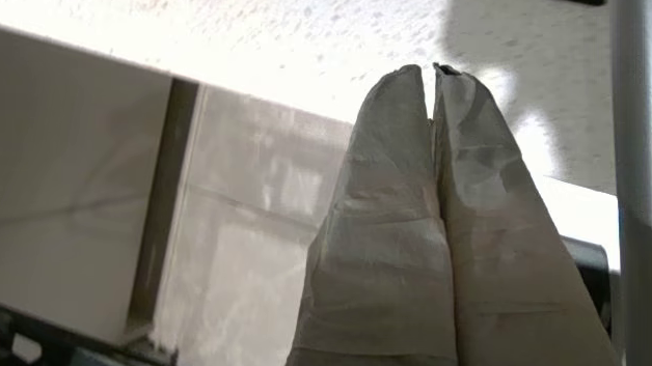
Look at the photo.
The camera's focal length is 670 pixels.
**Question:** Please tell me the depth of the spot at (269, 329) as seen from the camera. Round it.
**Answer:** Looks like 60 inches.

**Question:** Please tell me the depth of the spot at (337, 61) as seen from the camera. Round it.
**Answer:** Looks like 16 inches.

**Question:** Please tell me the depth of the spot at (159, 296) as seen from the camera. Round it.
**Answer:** Looks like 64 inches.

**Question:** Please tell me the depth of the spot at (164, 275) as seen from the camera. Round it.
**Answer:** Looks like 63 inches.

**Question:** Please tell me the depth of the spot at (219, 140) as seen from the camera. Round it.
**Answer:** Looks like 58 inches.

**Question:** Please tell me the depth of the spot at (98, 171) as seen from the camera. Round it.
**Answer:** Looks like 50 inches.

